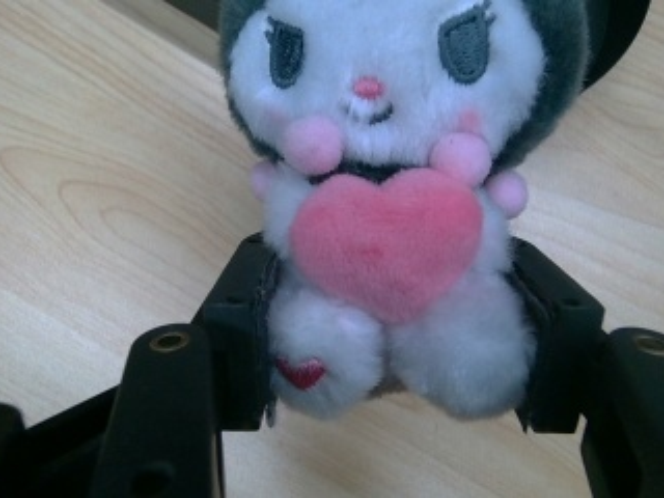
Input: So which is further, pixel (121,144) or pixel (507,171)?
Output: pixel (121,144)
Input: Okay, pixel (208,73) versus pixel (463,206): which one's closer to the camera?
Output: pixel (463,206)
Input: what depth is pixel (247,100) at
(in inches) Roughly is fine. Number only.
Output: 3
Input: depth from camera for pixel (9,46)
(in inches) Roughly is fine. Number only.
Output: 8
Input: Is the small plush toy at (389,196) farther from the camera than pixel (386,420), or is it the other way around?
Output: pixel (386,420)
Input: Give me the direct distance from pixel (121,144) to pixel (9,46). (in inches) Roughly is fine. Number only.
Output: 3
